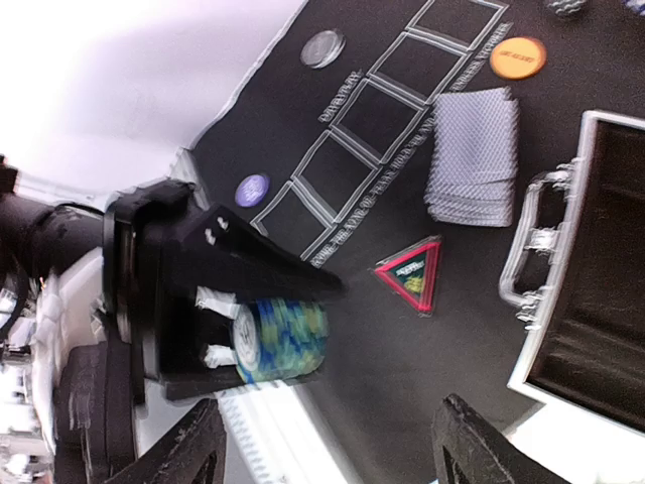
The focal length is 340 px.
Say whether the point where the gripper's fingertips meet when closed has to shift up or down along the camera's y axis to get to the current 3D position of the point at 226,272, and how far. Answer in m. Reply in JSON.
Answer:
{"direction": "up", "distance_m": 0.040}

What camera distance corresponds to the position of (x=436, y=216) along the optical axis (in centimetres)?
27.5

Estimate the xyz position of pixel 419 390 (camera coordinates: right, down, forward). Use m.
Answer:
(0.080, 0.126, 0.263)

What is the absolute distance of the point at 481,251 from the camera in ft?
0.840

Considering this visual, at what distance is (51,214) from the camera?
0.142 m

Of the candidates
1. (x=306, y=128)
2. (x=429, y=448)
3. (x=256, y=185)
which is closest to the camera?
(x=429, y=448)

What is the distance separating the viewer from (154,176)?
26.82 inches

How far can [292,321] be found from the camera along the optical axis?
13.9 centimetres

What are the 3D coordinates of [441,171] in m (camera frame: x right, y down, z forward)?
(0.096, -0.056, 0.267)

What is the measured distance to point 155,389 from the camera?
0.549 meters

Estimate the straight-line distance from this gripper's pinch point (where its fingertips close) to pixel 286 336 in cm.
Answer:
4.7

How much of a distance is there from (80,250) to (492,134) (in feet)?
0.930

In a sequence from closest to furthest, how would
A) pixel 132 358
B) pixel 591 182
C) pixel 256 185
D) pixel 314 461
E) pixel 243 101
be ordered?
1. pixel 132 358
2. pixel 591 182
3. pixel 314 461
4. pixel 256 185
5. pixel 243 101

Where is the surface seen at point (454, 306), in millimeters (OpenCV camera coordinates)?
(105, 53, 262)

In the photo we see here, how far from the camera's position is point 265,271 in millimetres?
134

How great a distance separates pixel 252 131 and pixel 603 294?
0.475m

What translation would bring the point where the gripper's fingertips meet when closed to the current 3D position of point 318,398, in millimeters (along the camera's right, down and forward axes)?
(-7, 107, 228)

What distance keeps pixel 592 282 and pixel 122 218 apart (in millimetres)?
280

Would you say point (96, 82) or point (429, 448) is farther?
point (96, 82)

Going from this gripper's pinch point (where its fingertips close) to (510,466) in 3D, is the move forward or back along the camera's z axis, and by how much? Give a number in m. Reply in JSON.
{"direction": "back", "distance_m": 0.040}

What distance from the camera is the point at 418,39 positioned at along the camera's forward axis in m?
0.332

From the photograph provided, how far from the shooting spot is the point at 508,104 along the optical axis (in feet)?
0.772

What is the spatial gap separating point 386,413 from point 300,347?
18.5 centimetres

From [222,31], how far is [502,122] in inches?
20.40

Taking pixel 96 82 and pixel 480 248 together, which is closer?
pixel 480 248

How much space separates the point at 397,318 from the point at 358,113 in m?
0.225

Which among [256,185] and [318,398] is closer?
[318,398]
